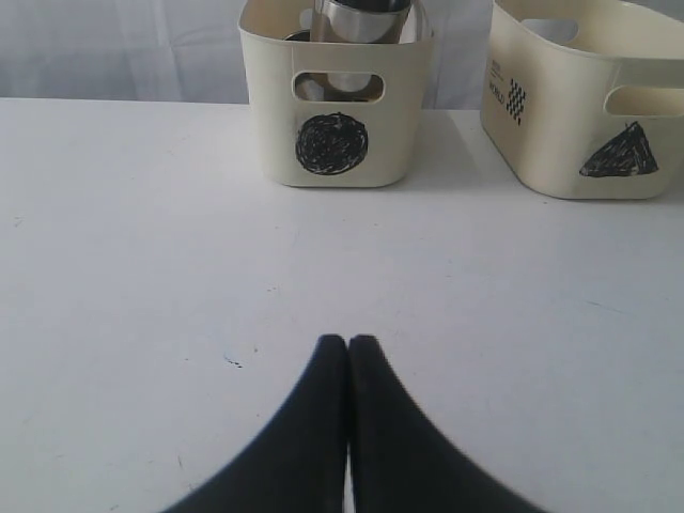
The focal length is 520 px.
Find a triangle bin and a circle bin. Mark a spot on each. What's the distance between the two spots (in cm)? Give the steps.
Triangle bin: pixel (578, 96), depth ≈ 44.5 cm
Circle bin: pixel (332, 118), depth ≈ 46.4 cm
Gap across the image ≈ 20.7 cm
Depth gap = 46.4 − 44.5 = 1.9 cm
Total distance = √(gap across the image² + depth gap²) = √(20.7² + 1.9²) = 20.8 cm
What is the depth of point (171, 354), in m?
0.34
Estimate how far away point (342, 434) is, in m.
0.09
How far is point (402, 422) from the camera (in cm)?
8.1
